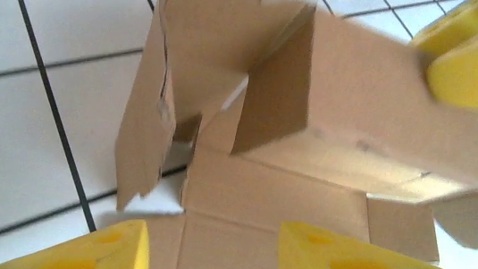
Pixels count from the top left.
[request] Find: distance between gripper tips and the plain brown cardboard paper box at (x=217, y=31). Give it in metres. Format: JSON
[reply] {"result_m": 0.080}
